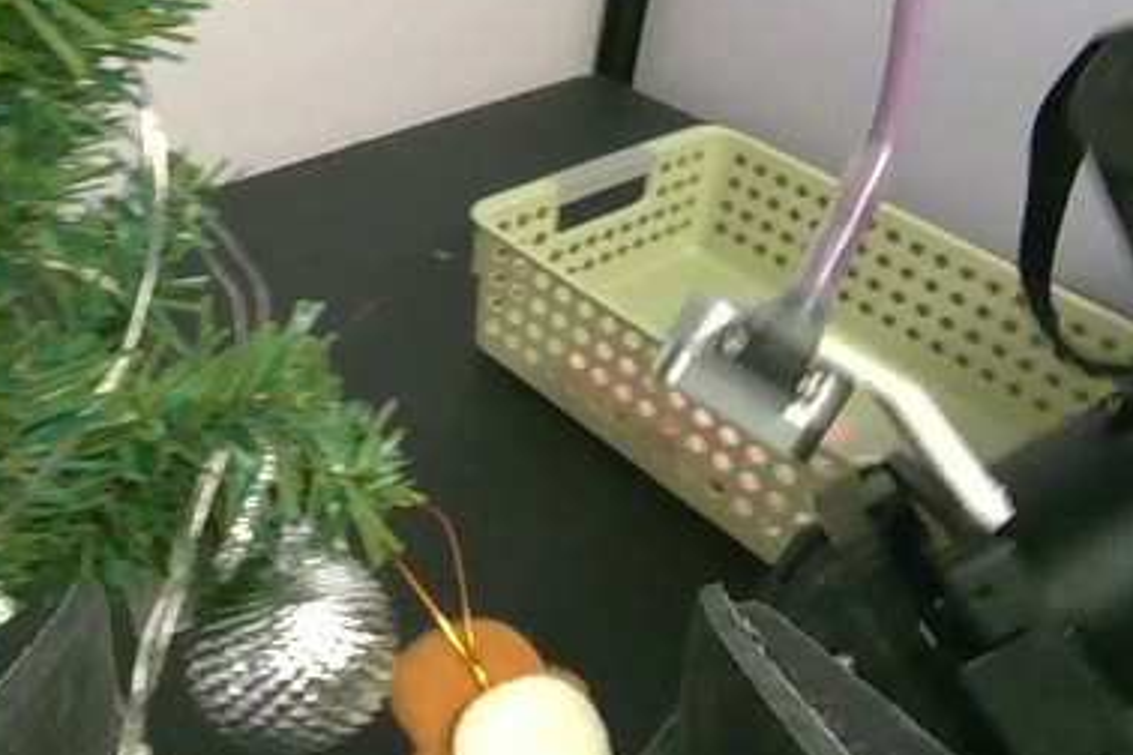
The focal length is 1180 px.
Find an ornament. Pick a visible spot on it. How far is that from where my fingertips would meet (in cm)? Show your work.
Where the fingertips would meet: at (404, 663), depth ≈ 9.6 cm
Ornament: at (289, 651), depth ≈ 25.0 cm
Ahead = object depth − fingertip depth = 25.0 − 9.6 = 15.4 cm
Right of the fingertips ≈ -2.4 cm
Down from the fingertips ≈ 5.1 cm
Total distance = √(ahead² + right² + down²) = √(15.4² + (-2.4)² + 5.1²) = 16.4 cm
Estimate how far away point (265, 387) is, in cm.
24.1
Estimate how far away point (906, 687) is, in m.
0.242
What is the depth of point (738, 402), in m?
0.259
